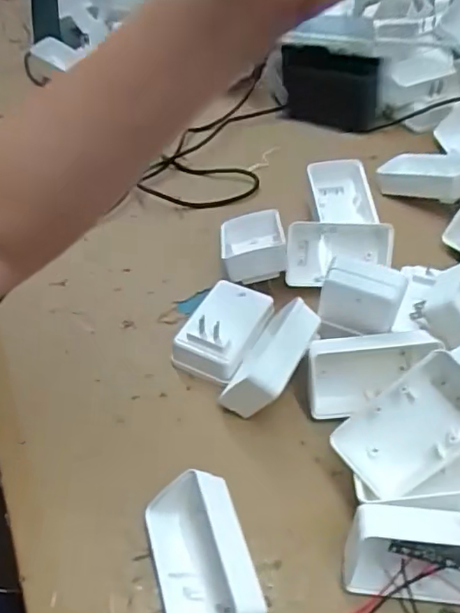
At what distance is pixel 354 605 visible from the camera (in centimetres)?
31.4

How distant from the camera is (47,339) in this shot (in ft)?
1.483

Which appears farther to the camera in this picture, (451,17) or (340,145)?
(451,17)

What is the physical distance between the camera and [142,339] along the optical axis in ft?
1.523

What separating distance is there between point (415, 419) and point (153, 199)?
1.204 ft

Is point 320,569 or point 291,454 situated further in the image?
point 291,454

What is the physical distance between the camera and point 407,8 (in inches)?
30.82

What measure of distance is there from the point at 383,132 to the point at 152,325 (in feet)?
1.405

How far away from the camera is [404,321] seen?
45.4cm

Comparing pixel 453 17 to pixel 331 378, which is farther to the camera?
pixel 453 17

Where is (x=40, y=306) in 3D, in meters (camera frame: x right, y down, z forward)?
(-0.171, 0.000, 0.478)

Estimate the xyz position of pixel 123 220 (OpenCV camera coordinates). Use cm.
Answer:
(-11.5, -9.2, 58.8)

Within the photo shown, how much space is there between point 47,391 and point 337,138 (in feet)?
1.506

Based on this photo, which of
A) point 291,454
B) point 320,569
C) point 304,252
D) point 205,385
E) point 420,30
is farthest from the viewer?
point 420,30

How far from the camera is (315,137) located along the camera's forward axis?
0.680 m

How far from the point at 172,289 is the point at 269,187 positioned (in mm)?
246

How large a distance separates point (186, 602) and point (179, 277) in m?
0.292

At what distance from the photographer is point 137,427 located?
40.0 centimetres

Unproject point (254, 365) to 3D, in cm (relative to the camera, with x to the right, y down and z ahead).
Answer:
(1.6, 4.1, 37.7)

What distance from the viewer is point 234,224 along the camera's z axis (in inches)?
21.55

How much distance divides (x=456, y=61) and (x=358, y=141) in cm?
16.6

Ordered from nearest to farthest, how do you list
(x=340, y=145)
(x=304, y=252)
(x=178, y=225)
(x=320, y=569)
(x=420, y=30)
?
(x=320, y=569) < (x=304, y=252) < (x=178, y=225) < (x=340, y=145) < (x=420, y=30)

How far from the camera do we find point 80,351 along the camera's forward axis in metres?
0.447
